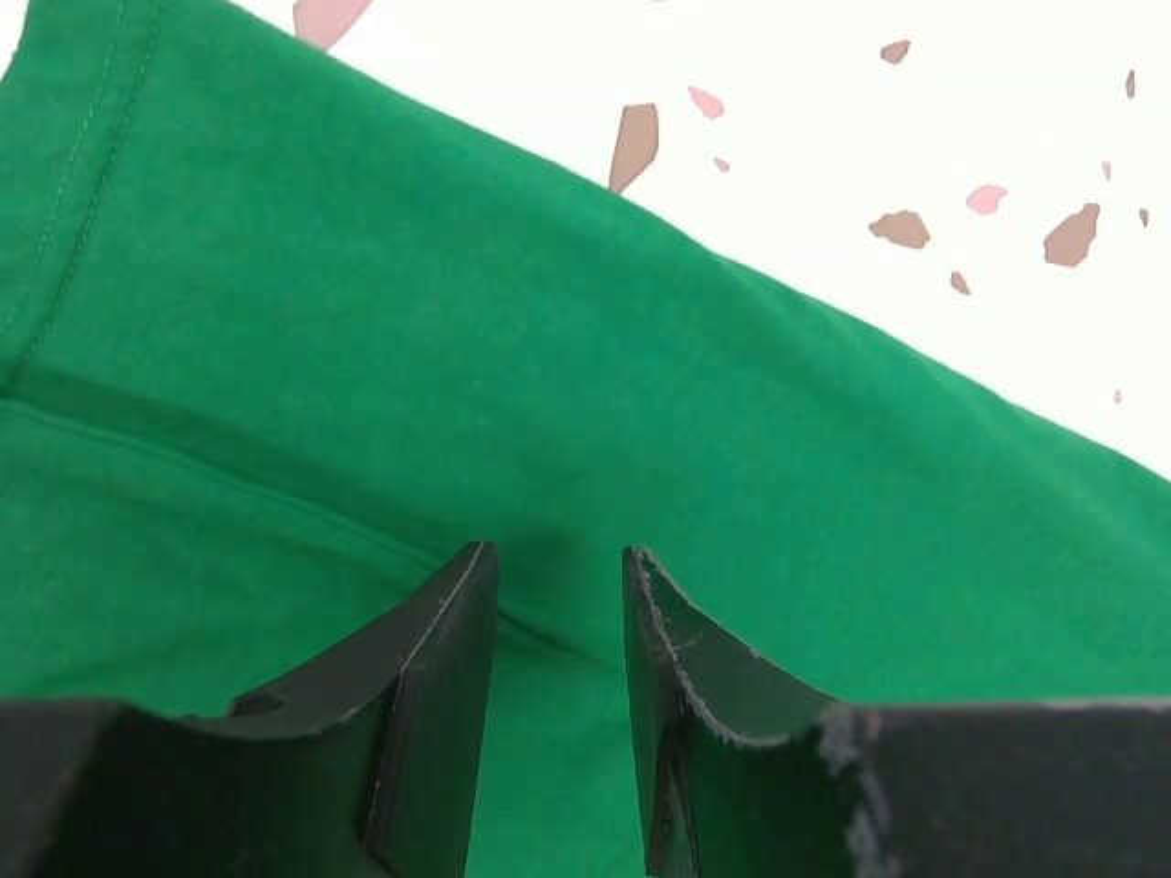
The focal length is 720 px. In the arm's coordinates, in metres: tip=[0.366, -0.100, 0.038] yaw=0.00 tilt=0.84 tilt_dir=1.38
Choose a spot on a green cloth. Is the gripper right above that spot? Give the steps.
Green cloth: pixel (326, 339)
Where the gripper would land: (541, 545)
Gap right in the image ≈ -0.049 m
Gap up in the image ≈ 0.047 m
Image right, in the arm's axes = (cos(yaw), sin(yaw)) = (cos(0.00), sin(0.00)) = (1.000, 0.000)
Image up, in the arm's axes = (-sin(yaw), cos(yaw)) = (0.000, 1.000)
Move = gap right × image right + gap up × image up = -0.049 × (1.000, 0.000) + 0.047 × (0.000, 1.000) = (-0.049, 0.047) m
Goal = tip + move = (0.366, -0.100) + (-0.049, 0.047) = (0.317, -0.053) m
Distance to move = √((-0.049)² + 0.047²) = 0.068 m
Lined up (within 0.02 m)? 0.068 ≥ 0.02, so no
